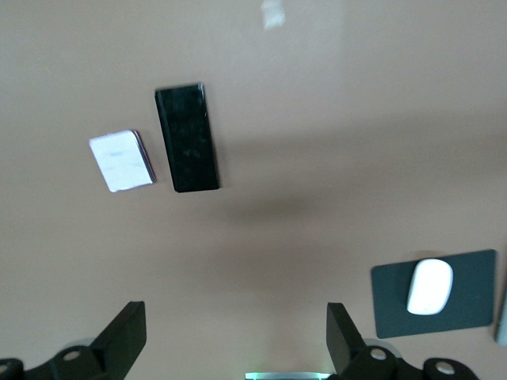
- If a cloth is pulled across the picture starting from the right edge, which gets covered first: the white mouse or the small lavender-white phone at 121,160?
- the white mouse
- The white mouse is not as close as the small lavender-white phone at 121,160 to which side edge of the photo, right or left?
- left
